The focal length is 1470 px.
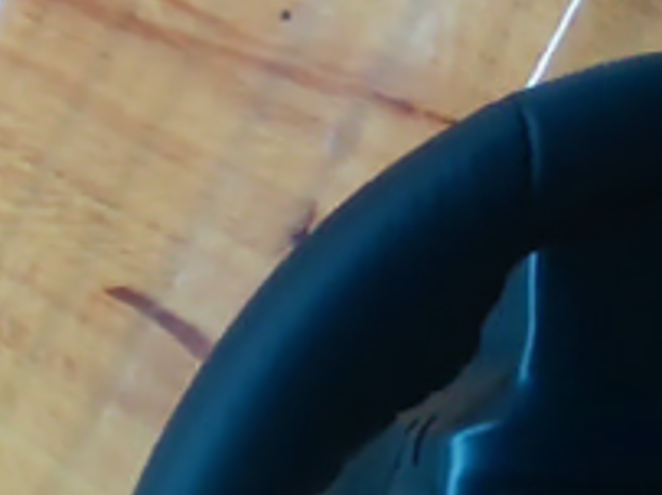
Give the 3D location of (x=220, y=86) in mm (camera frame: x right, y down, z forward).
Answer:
(-43, -63, 576)

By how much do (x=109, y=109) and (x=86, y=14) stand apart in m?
0.044

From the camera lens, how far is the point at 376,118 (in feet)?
1.764

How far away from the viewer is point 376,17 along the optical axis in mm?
541

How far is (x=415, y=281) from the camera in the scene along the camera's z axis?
0.260 meters

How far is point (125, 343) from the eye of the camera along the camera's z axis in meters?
0.588

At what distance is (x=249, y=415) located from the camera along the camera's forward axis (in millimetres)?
252

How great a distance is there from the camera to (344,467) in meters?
0.263

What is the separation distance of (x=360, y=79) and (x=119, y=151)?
0.114 metres

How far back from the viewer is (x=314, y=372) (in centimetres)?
25.4

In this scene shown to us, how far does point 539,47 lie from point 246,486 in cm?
28.9

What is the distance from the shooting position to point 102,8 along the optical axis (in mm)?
611

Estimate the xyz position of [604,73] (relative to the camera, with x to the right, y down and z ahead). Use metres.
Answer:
(0.053, -0.033, 0.278)

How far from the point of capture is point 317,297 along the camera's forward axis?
256 mm

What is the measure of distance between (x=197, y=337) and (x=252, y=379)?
0.320 metres

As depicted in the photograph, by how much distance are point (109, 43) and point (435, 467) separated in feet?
1.030

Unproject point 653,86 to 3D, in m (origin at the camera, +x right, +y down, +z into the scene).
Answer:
(0.061, -0.031, 0.275)
